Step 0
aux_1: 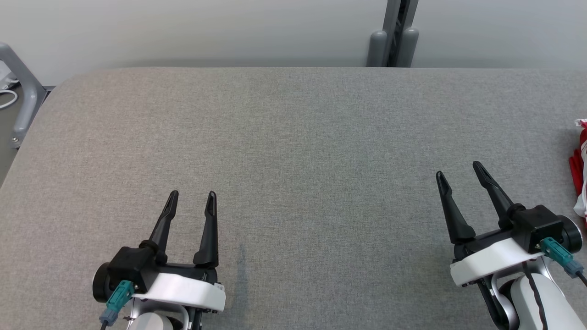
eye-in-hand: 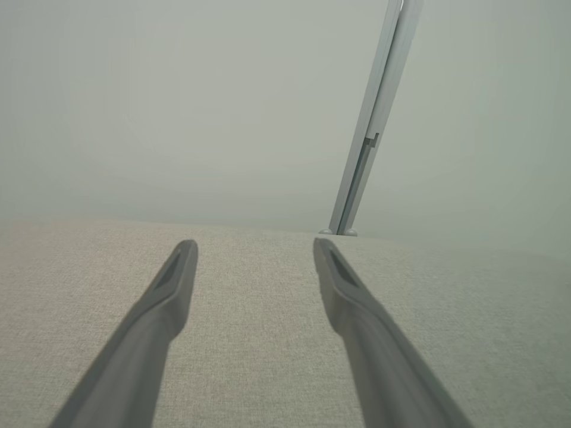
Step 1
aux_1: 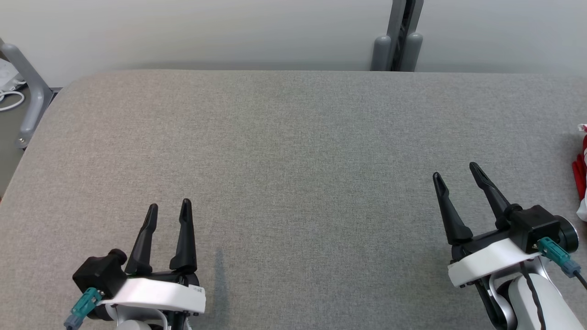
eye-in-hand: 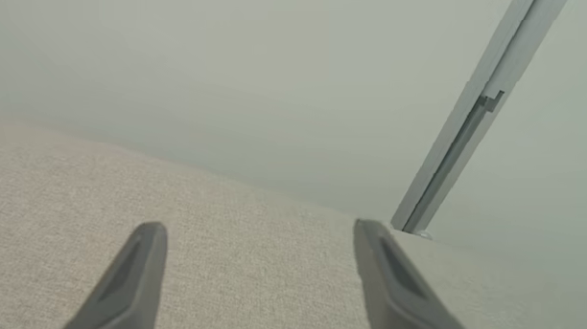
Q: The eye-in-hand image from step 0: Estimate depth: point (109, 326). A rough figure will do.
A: 23 centimeters
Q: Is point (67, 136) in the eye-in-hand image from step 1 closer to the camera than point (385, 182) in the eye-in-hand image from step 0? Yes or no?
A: yes
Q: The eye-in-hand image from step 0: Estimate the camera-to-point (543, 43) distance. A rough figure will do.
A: 69 centimeters
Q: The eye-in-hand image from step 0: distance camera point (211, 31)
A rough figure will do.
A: 56 centimeters
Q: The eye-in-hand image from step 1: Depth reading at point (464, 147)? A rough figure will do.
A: 76 centimeters
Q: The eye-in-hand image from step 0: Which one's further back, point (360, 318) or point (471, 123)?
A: point (471, 123)
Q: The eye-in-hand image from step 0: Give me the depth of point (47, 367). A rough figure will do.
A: 18 centimeters
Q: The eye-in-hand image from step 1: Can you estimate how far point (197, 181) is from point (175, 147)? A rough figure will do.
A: 31 centimeters
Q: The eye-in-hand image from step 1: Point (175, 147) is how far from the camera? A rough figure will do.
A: 71 centimeters
